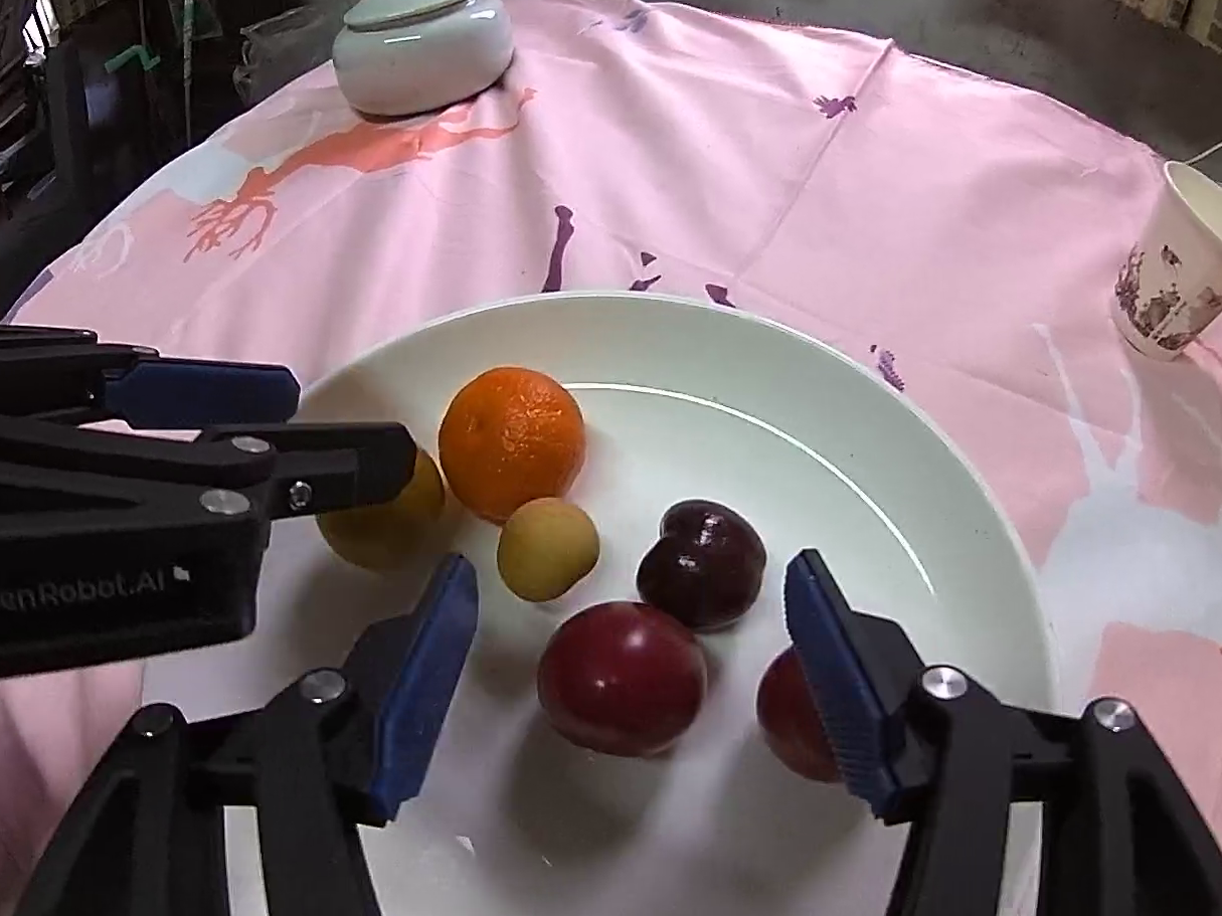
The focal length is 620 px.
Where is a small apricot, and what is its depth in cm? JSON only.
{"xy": [547, 551], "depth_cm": 15.4}
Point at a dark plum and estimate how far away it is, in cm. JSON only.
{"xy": [702, 562], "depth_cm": 15.3}
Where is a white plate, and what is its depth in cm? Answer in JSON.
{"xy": [964, 481], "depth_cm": 16.2}
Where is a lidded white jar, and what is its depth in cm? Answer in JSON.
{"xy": [424, 42], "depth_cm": 34.8}
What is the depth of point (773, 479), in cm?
19.0
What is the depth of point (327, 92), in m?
0.426
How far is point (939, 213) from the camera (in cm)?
29.4
